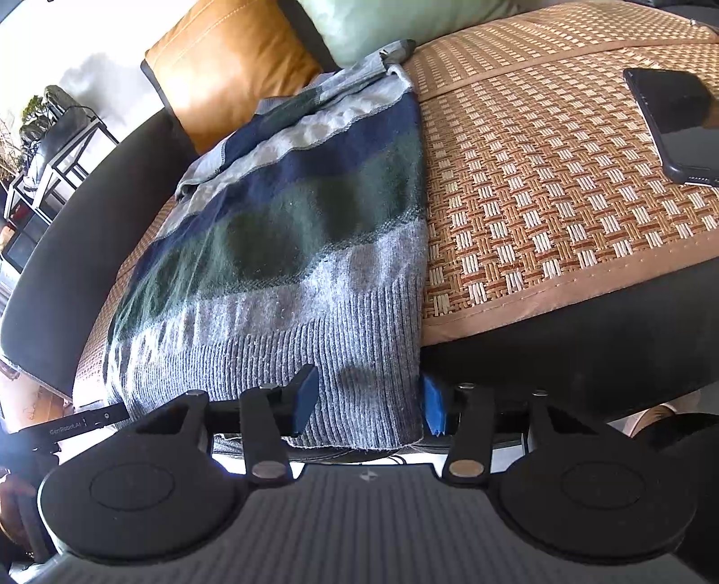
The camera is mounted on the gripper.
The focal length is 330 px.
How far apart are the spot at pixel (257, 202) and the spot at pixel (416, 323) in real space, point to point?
roughly 221 millimetres
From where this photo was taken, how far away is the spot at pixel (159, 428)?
roughly 71 millimetres
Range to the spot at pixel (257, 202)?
roughly 293 millimetres
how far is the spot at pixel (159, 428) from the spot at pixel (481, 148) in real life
roughly 222 millimetres
